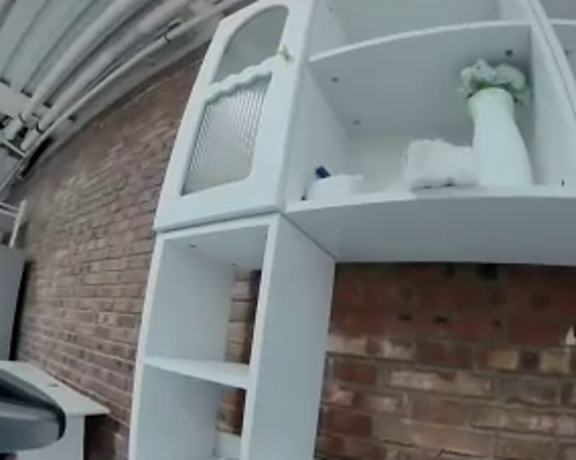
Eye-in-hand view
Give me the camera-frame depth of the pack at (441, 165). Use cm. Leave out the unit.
34.9
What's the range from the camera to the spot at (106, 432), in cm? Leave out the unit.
93.6
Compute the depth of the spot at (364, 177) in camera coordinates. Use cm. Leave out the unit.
69.9
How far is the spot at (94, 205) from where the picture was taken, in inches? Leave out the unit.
62.0
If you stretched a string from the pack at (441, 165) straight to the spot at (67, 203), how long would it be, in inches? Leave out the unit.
86.6
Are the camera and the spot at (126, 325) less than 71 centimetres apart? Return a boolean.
False
